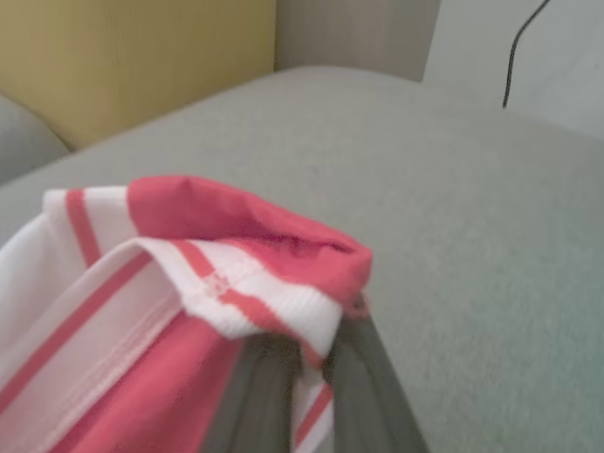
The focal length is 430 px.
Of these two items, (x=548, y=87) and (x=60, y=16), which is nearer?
(x=60, y=16)

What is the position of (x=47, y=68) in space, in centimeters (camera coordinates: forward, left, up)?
(47.2, 28.6, 17.8)

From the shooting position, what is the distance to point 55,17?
42.7 cm

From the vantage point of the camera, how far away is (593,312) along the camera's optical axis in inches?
9.72

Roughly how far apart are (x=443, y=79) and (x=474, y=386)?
0.726 m

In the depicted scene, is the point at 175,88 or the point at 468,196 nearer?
the point at 468,196

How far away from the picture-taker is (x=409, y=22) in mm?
648

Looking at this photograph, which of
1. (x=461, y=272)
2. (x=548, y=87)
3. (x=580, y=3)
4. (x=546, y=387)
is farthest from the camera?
(x=548, y=87)

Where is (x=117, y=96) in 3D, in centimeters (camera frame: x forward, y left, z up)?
(46.9, 20.4, 14.4)

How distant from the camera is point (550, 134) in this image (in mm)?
452

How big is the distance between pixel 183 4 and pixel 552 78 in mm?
609

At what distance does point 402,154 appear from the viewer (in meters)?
0.380

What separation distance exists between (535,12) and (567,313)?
0.627 meters

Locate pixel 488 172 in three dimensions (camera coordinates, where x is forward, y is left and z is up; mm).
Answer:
(370, -163, 47)

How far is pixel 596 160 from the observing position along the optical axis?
407mm

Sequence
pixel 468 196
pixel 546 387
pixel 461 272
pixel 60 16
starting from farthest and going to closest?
pixel 60 16
pixel 468 196
pixel 461 272
pixel 546 387

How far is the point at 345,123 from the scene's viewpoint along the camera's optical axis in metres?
0.422

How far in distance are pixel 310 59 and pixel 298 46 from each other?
0.085 feet

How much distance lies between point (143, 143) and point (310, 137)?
148mm

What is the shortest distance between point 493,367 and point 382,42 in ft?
1.656

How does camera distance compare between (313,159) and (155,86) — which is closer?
(313,159)

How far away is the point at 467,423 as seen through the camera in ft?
0.599

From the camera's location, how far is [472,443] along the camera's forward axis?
0.578ft
